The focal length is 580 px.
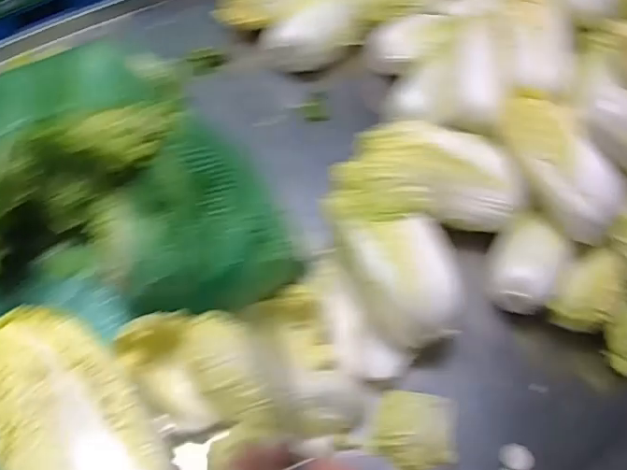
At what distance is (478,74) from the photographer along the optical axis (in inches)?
30.00

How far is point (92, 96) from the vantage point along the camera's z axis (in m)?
0.651

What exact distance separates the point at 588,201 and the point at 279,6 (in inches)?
23.12

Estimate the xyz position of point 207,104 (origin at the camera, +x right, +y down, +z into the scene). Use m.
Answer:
(-0.160, -0.203, 0.861)

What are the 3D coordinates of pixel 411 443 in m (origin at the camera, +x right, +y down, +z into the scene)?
(0.114, 0.226, 0.596)

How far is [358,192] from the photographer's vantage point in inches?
26.65

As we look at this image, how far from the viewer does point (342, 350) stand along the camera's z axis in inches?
25.05

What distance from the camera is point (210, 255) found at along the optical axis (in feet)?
1.958

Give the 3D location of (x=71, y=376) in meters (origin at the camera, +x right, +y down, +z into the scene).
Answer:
(-0.156, 0.093, 0.343)

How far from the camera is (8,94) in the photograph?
2.123 feet

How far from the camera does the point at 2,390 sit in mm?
320

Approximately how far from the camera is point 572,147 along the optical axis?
0.663 metres

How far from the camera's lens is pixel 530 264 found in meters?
0.691
